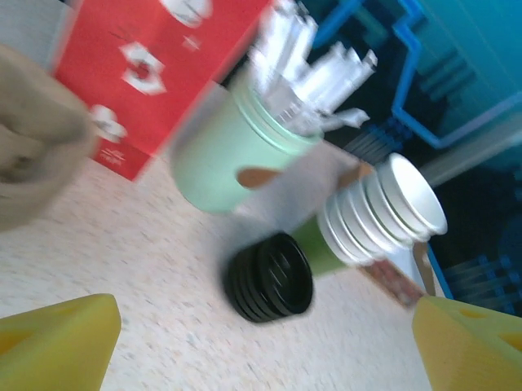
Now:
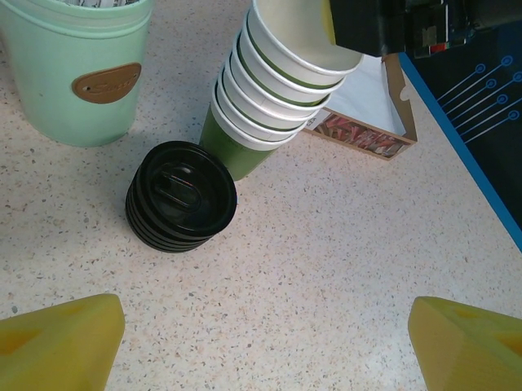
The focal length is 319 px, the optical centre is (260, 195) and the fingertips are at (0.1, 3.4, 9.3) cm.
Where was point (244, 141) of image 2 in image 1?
[337, 250]
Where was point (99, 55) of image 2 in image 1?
[271, 159]
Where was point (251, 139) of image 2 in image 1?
[344, 250]
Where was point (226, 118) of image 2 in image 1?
[331, 228]
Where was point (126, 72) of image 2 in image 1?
[272, 174]
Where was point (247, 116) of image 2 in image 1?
[351, 232]
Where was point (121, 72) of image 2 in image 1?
[270, 173]
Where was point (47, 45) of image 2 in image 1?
[248, 141]
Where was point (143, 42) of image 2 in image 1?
[293, 163]
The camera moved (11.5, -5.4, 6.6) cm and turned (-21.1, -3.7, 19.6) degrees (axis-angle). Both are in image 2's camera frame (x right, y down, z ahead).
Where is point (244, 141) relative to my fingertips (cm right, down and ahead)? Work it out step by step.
In image 1: (337, 250)
Lens distortion: small
Corrected for the turn = (337, 250) rotated by (21.1, 3.7, -19.6) degrees = (355, 99)
Disparity in x = 355 - 244 = 111 px
Pixels from centre = 355 - 260 = 95 px
Depth = (focal length × move right - pixels from centre × move ahead) / disparity = (319 × 11.5 - 95 × 6.6) / 111 = (3668.5 - 627) / 111 = 3041.5 / 111 = 27.4 cm
Right of the camera = (x - centre x) × depth / focal length = (244 - 260) × 27.4 / 319 = -1.4 cm
Down from the camera = (y - centre y) × depth / focal length = (141 - 195) × 27.4 / 319 = -4.6 cm
From the fingertips = (right, down, depth) - fingertips = (-1.4, -4.6, 27.4) - (0.1, 3.4, 9.3) = (-1.5, -8.0, 18.1) cm
If I closed now, would that point be between the fingertips? no
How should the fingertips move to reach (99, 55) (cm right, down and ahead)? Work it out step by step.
In image 1: (271, 159)
Lens distortion: small
Corrected for the turn = (271, 159) rotated by (21.1, 3.7, -19.6) degrees = (258, 25)
Disparity in x = 258 - 99 = 159 px
Pixels from centre = 258 - 260 = -2 px
Depth = (focal length × move right - pixels from centre × move ahead) / disparity = (319 × 11.5 - (-2) × 6.6) / 159 = (3668.5 - (-13.2)) / 159 = 3681.7 / 159 = 23.2 cm
Right of the camera ≈ -12.0 cm
Down from the camera ≈ -10.2 cm
From the fingertips = (right, down, depth) - fingertips = (-12.0, -10.2, 23.2) - (0.1, 3.4, 9.3) = (-12.1, -13.6, 13.9) cm
If I closed now, would that point be between the fingertips? no
